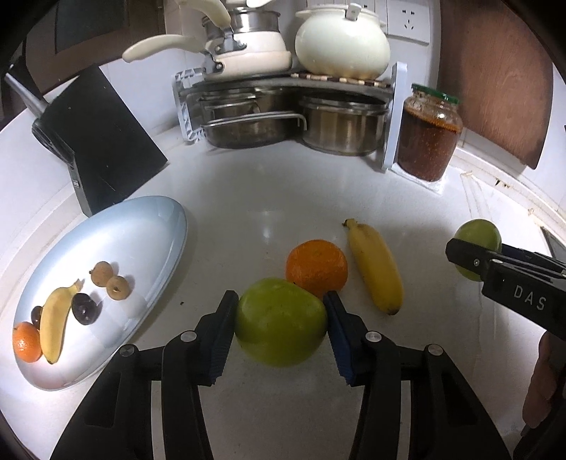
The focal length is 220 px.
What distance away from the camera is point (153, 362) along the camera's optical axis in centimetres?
6.2

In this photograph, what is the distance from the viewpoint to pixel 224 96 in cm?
30.1

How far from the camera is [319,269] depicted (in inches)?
5.57

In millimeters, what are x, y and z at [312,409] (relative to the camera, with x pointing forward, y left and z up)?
(104, -20, -105)

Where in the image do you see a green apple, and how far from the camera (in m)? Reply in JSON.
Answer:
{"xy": [279, 320], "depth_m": 0.089}

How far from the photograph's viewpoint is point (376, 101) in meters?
0.265

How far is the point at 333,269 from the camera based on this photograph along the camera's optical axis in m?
0.143

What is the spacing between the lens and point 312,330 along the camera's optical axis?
9.1 centimetres

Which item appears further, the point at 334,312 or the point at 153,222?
the point at 153,222

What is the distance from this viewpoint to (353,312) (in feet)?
0.493

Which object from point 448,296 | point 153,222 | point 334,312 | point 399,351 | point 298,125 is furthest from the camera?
point 298,125

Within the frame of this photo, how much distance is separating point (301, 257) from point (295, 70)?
328 mm

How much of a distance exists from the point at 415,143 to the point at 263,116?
236mm

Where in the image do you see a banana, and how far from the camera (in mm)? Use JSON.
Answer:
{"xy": [376, 267], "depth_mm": 151}

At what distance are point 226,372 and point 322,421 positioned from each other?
2.82 inches

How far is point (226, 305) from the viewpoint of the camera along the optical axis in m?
0.096

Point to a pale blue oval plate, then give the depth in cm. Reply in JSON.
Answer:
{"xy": [141, 240], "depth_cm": 20.9}

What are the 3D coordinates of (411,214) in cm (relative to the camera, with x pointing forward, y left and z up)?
(22.5, -15.8, 3.1)

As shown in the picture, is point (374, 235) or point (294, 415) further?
point (374, 235)

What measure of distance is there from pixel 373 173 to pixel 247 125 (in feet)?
0.720

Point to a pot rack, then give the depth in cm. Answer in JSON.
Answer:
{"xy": [283, 117], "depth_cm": 30.6}

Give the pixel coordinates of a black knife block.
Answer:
(94, 141)
